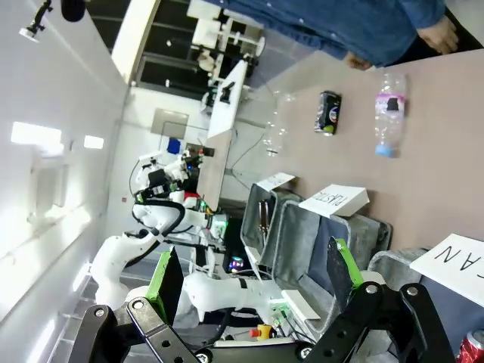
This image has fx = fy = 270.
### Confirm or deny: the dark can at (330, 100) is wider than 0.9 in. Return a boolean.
True

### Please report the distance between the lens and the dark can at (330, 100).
Approximately 64.9 cm.

